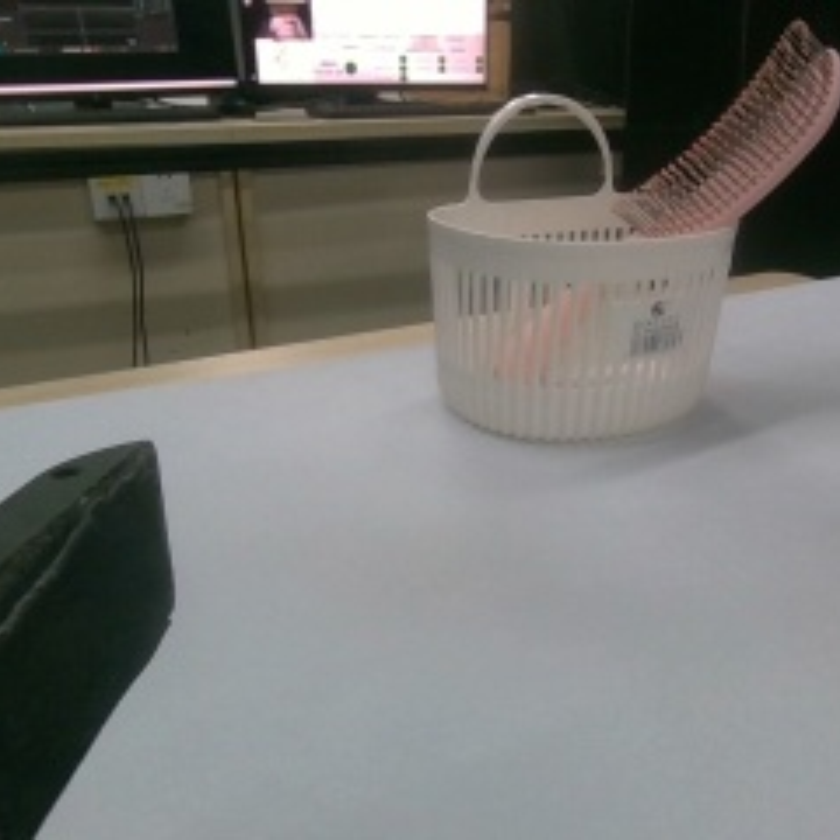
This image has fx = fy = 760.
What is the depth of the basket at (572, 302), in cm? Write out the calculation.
Real span: about 14.2 cm
Edge pixels: (433, 245), (718, 302)
Span in pixels = sqrt((718 - 433)^2 + (302 - 245)^2) = 291 px
Depth = focal length * real span / span in pixels = 760 * 14.2 / 291 = 37.1 cm
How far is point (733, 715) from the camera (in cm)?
22.2
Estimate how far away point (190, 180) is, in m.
1.39
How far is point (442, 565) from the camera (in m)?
0.29
